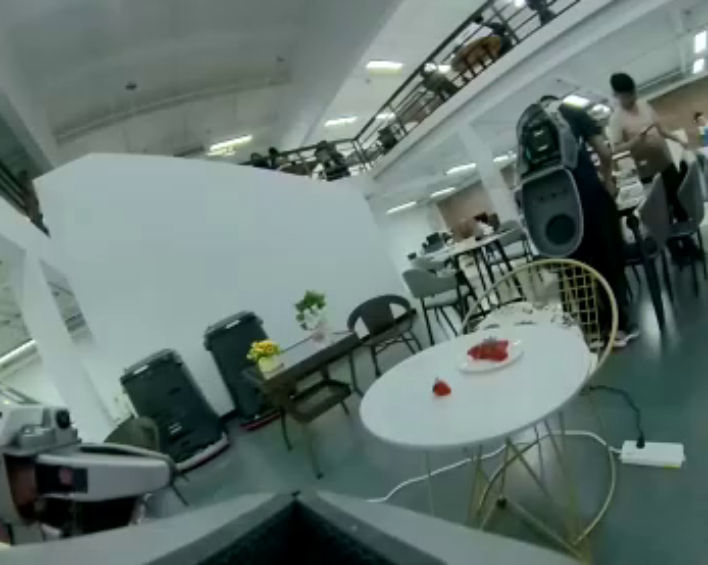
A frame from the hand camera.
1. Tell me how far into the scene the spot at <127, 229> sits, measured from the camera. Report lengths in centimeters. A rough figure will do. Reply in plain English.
In this image, the depth of the spot at <127, 229> is roughly 288 centimeters.
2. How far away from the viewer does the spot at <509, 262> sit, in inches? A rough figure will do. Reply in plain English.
The spot at <509, 262> is at a depth of 126 inches.
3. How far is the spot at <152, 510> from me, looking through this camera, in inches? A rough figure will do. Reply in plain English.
The camera sees the spot at <152, 510> at a depth of 62 inches.
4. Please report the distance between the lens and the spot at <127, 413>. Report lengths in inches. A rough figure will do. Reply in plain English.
In camera coordinates, the spot at <127, 413> has a depth of 105 inches.
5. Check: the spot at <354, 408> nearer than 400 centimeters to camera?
yes
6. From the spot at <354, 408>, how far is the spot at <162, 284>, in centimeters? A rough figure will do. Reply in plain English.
The straight-line distance between the spot at <354, 408> and the spot at <162, 284> is 237 centimeters.
